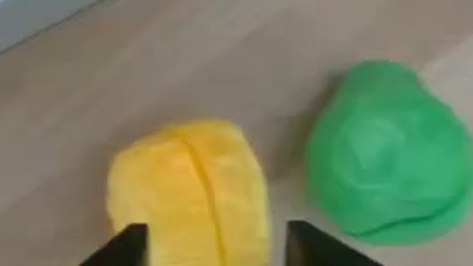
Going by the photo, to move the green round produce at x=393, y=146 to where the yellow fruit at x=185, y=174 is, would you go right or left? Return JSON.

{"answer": "left"}

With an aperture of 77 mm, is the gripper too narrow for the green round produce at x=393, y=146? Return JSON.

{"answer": false}

